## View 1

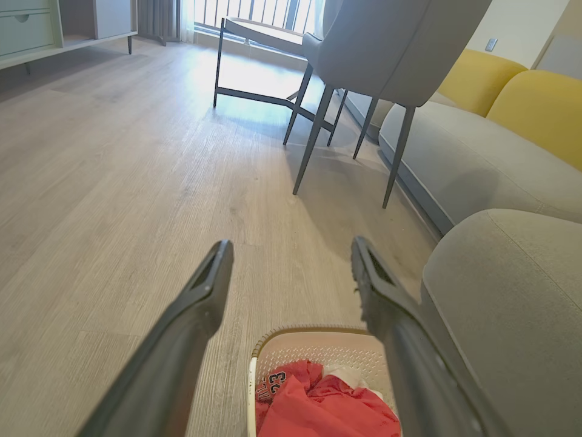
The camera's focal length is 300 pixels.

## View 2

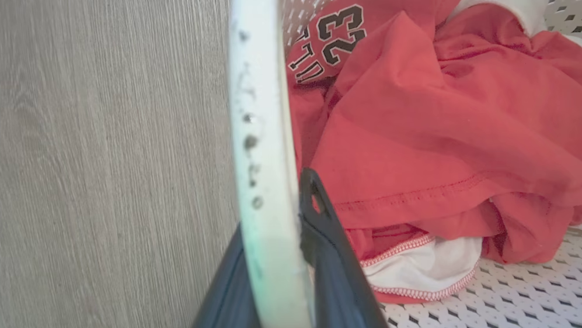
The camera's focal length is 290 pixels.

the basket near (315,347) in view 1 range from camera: 54 centimeters
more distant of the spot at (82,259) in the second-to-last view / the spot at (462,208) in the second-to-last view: the spot at (462,208) in the second-to-last view
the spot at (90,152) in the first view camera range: 108 centimeters
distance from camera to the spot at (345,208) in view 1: 116 centimeters
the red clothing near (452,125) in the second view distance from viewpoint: 13 centimeters
